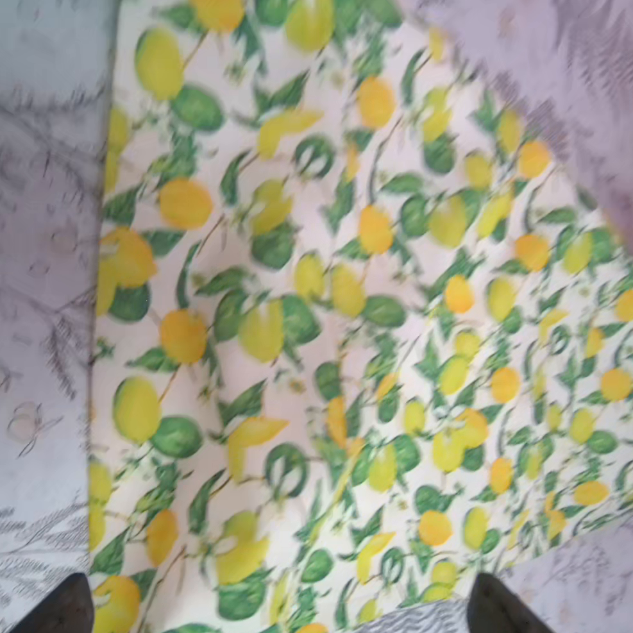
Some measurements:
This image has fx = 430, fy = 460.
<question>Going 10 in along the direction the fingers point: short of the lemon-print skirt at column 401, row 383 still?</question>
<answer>No.</answer>
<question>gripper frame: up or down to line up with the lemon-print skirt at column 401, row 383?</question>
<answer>Down.</answer>
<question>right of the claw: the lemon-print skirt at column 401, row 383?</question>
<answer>Yes.</answer>
